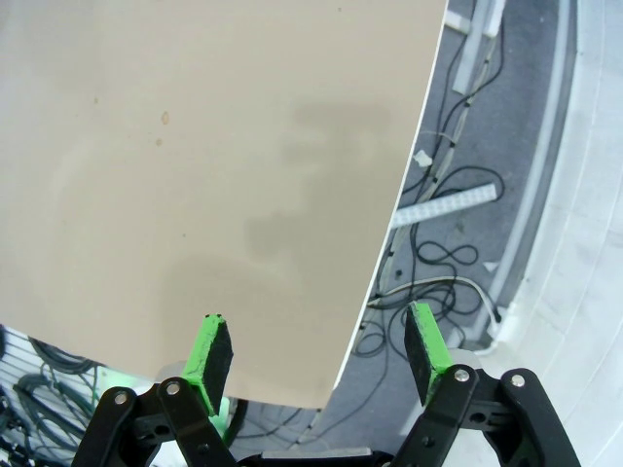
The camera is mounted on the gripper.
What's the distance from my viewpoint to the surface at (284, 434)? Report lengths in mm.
roughly 1545 mm
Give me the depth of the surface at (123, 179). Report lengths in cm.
roughly 30 cm
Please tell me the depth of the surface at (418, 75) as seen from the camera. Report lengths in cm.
roughly 30 cm
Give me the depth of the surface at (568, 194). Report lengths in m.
roughly 1.18 m
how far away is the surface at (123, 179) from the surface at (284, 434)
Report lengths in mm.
roughly 1602 mm
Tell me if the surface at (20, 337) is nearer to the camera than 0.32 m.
no
